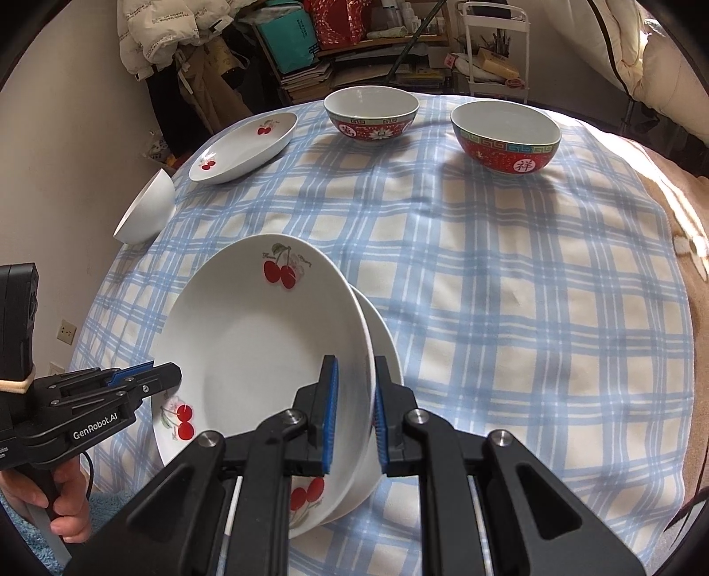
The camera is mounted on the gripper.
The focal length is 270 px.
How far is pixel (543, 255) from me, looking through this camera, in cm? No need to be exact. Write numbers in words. Seventeen centimetres
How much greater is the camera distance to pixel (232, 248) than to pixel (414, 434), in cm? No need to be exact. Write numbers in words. Ten centimetres
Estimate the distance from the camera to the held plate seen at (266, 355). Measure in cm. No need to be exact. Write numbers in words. Sixteen centimetres
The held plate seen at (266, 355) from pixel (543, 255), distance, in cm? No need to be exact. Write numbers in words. Twenty-one centimetres
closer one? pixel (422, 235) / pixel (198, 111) Pixel (422, 235)
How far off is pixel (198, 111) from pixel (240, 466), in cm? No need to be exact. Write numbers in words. One hundred twenty-four centimetres
